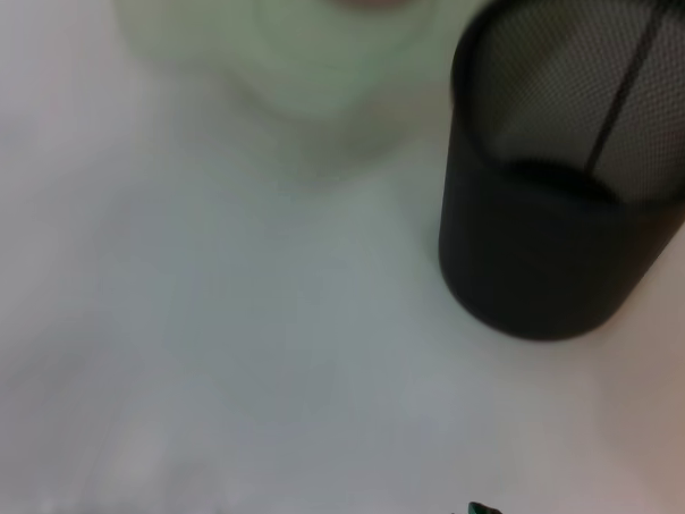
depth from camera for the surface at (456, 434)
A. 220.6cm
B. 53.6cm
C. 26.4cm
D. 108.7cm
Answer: C
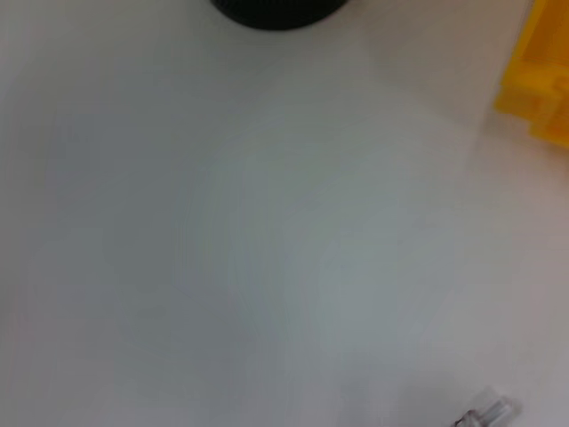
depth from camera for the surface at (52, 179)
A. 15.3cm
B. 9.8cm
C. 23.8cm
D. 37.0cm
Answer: C
